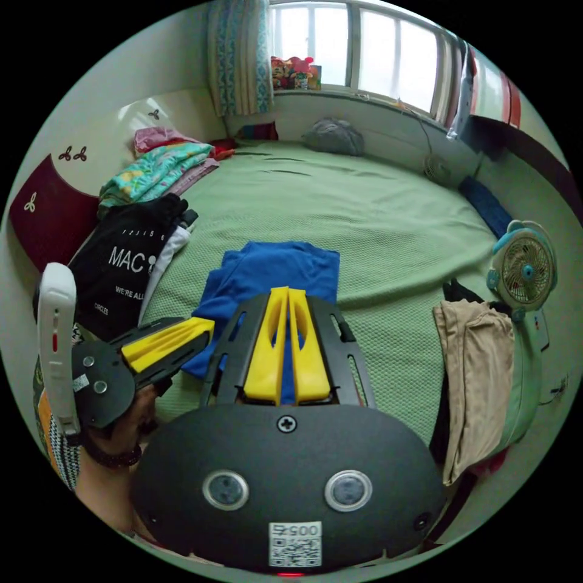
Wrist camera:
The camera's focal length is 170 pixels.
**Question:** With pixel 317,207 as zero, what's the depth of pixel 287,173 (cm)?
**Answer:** 16.9

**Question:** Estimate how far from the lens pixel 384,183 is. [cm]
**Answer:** 69.1

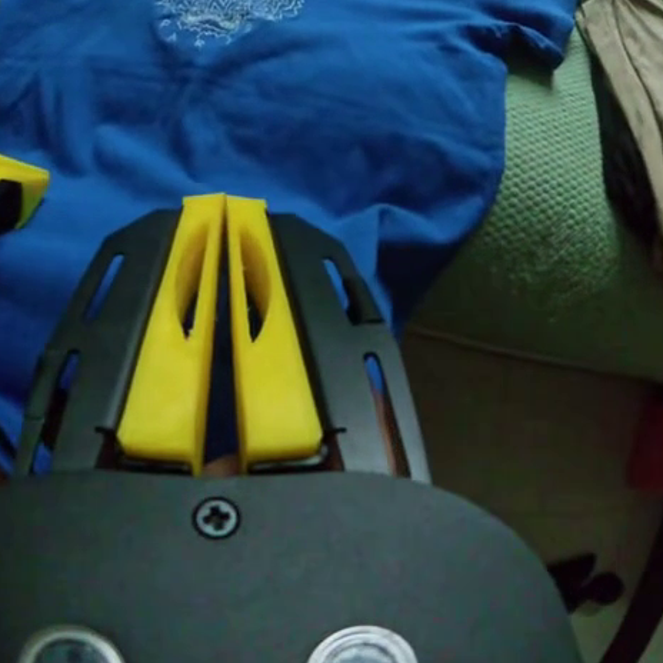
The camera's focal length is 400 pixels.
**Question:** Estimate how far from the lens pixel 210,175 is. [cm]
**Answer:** 24.6

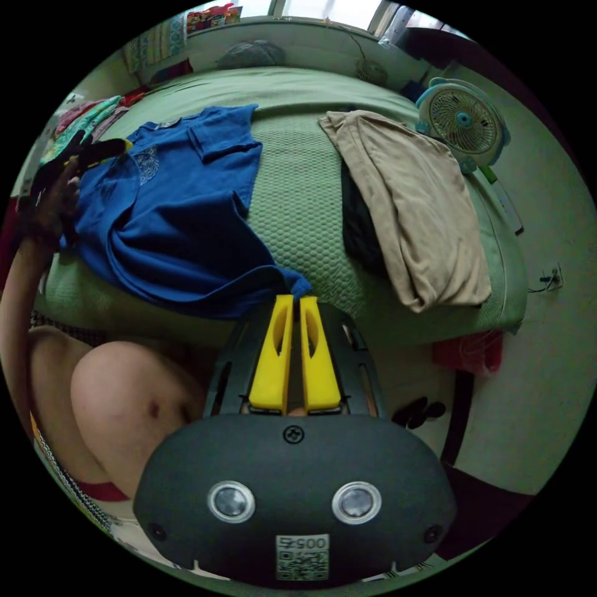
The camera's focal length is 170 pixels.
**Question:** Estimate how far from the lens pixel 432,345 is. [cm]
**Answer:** 78.6

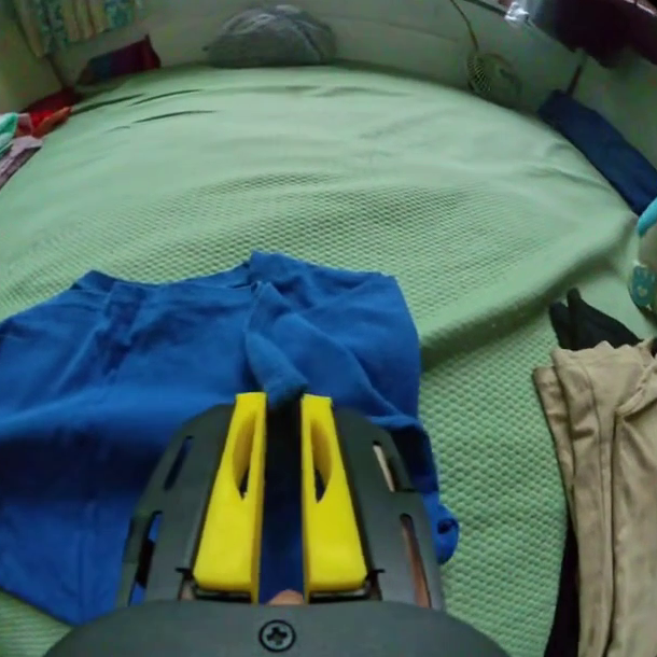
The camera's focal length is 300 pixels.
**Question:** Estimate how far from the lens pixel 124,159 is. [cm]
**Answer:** 41.7

